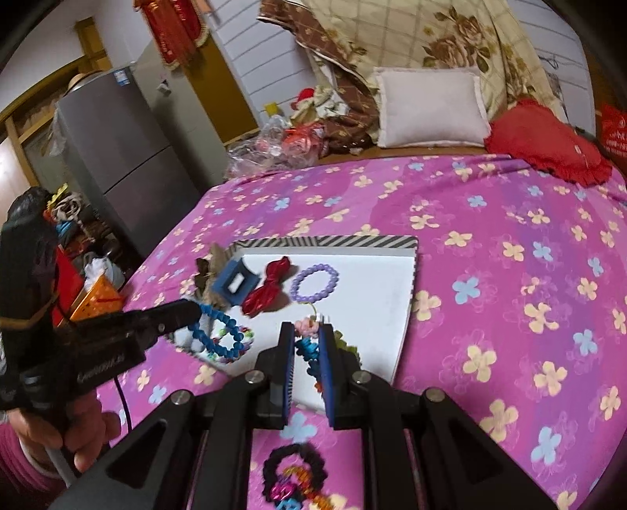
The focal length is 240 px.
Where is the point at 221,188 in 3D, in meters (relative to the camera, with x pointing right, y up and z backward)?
(-0.315, 0.313, -0.866)

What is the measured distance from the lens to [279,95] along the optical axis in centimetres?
98.4

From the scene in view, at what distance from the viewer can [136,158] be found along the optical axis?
1038mm

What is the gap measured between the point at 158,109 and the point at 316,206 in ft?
5.934

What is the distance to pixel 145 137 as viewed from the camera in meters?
1.053

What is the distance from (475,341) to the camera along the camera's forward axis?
19.0 cm

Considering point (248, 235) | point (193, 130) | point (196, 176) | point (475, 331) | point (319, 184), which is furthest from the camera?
point (196, 176)

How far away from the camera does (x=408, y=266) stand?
0.959 ft

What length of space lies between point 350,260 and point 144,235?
129.6 centimetres

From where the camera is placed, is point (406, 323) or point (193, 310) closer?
point (193, 310)

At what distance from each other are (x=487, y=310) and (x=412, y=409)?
0.712 ft

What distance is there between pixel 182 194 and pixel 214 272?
1.245 meters

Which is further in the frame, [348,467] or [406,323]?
[406,323]

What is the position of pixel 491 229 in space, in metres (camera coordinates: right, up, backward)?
(0.284, 0.059, -0.274)

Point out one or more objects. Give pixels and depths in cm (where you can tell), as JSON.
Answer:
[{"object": "grey two-door refrigerator", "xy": [121, 149], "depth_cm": 94.2}, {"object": "red decorative hanging", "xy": [172, 28]}, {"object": "yellow-brown wooden door", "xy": [223, 93], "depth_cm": 106.0}]

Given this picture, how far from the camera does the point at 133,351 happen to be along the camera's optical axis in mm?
104

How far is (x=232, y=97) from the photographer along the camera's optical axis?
3.471ft

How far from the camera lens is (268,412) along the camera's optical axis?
69 mm
